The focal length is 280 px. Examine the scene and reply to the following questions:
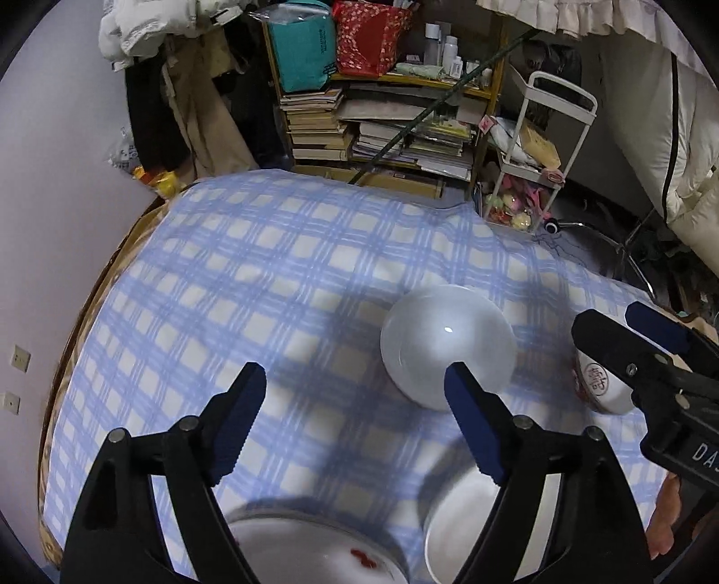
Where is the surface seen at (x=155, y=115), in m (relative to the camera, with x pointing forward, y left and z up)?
(0.571, 0.640, 0.564)

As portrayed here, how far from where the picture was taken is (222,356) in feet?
0.814

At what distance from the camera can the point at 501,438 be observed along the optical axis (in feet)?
0.208

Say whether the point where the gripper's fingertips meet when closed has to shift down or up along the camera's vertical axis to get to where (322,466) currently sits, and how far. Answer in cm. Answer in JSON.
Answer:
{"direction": "down", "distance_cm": 11.1}

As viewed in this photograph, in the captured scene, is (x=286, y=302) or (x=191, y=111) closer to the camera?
(x=286, y=302)

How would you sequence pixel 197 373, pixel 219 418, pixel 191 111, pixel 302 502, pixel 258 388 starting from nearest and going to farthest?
pixel 219 418 < pixel 258 388 < pixel 302 502 < pixel 197 373 < pixel 191 111

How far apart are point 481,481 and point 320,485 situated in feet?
0.464

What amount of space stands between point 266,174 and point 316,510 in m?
0.469

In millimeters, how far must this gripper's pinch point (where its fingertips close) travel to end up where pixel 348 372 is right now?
112

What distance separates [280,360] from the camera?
0.811ft

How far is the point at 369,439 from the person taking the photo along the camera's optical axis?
209 millimetres

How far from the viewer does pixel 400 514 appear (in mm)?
177

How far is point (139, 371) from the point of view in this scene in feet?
0.781

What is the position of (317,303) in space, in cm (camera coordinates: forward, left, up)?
(27.7, 3.9, -1.1)

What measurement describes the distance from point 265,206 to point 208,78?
706 mm

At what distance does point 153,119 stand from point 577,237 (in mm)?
1588

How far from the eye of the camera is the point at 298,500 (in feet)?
0.605

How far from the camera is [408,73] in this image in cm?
61.6

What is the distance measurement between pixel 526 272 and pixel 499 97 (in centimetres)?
67.7

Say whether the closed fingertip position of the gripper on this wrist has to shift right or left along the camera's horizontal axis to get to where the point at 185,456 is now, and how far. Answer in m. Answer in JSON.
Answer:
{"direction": "left", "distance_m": 0.045}

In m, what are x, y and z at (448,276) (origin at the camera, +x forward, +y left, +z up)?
(0.286, -0.099, 0.017)

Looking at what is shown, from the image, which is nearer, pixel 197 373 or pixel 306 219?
pixel 197 373

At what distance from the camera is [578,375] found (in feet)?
0.627

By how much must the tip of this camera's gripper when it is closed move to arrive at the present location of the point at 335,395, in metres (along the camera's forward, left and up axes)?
(0.095, 0.018, -0.054)

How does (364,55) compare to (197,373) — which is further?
(364,55)

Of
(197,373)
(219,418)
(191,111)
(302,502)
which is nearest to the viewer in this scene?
(219,418)

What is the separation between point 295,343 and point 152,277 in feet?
0.772
